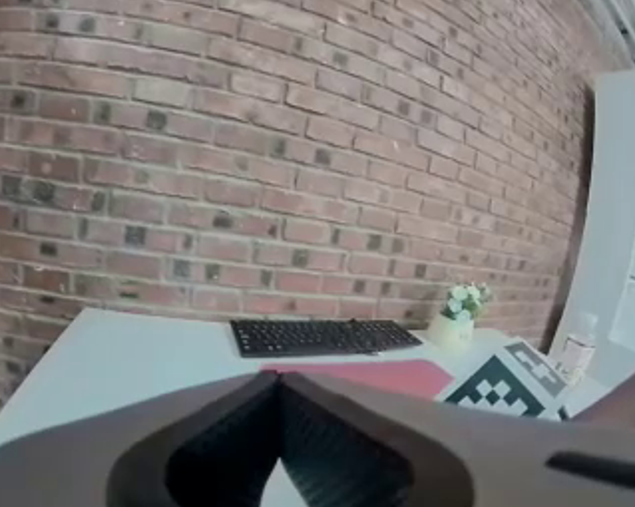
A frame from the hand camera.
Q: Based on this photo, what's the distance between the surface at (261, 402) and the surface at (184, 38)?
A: About 26 inches
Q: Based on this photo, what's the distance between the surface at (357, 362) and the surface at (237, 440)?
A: About 22 inches
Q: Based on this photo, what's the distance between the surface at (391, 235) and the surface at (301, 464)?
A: About 28 inches
